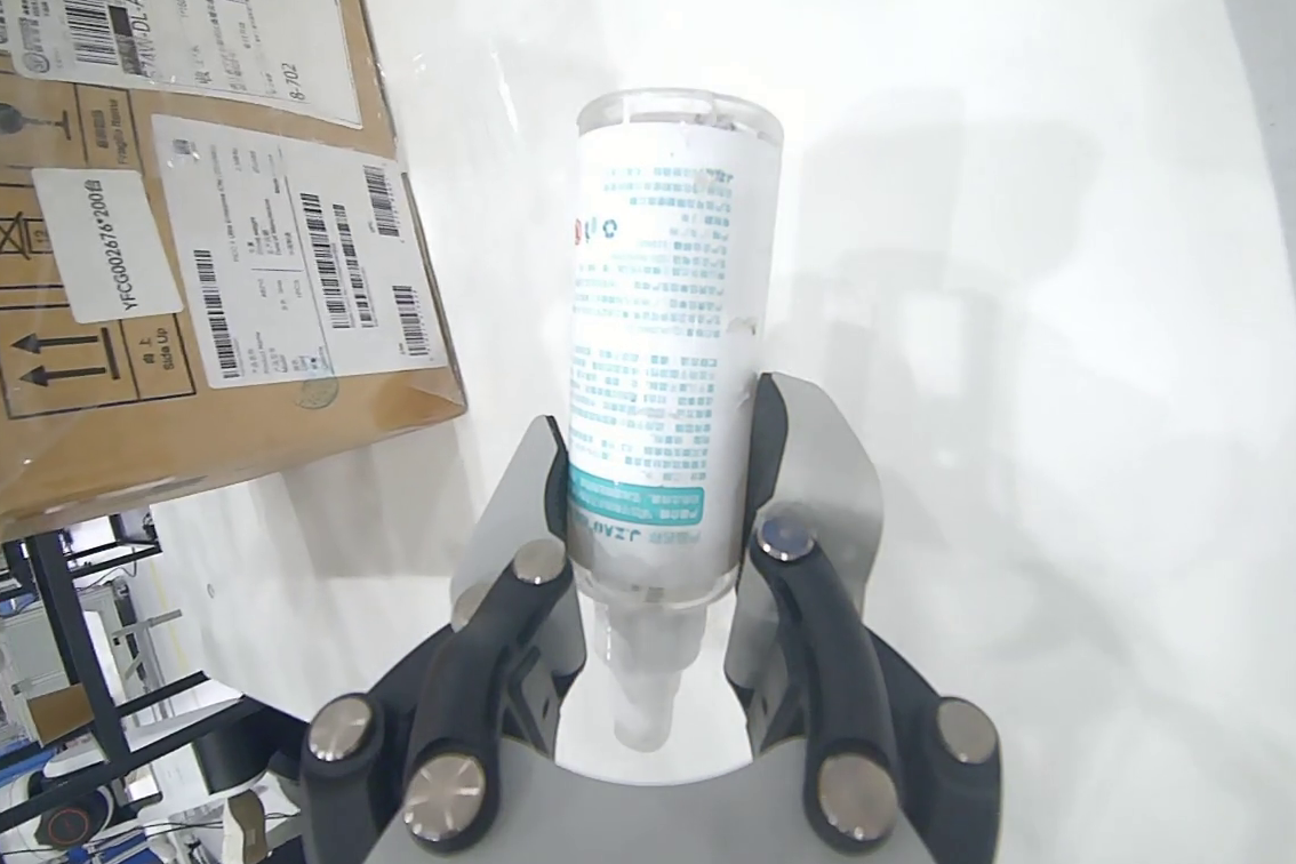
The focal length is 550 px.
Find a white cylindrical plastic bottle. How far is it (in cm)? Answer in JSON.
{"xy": [680, 170], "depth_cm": 8.2}
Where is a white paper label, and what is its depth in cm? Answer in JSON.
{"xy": [208, 16], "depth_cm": 20.4}
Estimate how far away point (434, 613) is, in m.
0.321
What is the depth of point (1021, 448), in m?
0.140
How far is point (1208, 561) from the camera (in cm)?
12.2
